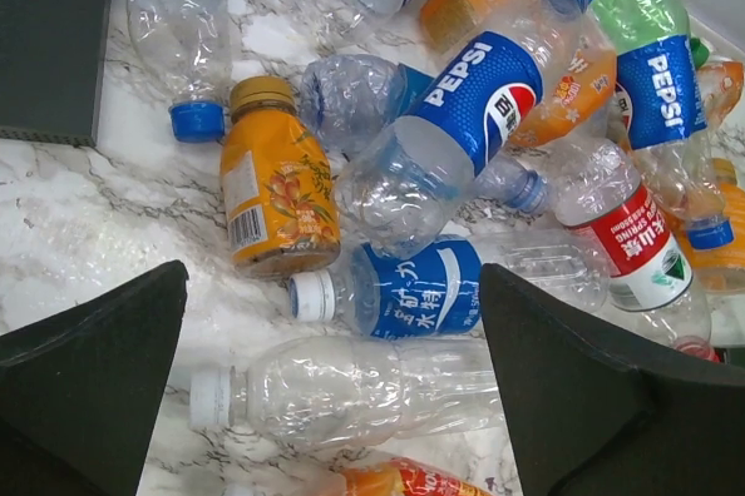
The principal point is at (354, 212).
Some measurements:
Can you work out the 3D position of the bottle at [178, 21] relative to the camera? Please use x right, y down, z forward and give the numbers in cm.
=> (-10.1, -11.0, 28.1)
